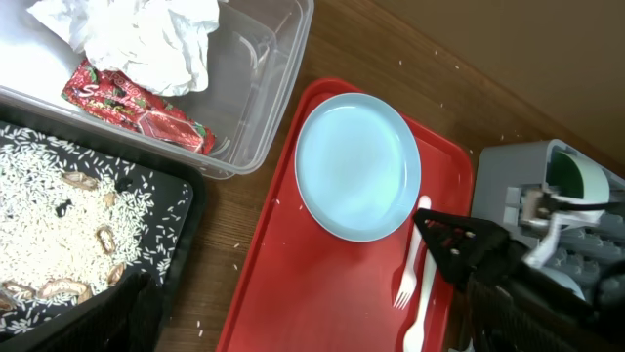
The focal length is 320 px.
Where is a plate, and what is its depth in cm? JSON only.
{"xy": [356, 152], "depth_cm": 41.0}
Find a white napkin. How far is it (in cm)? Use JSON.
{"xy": [142, 37], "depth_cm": 28.2}
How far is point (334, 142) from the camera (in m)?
0.397
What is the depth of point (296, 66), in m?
0.283
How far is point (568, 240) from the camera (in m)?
0.449
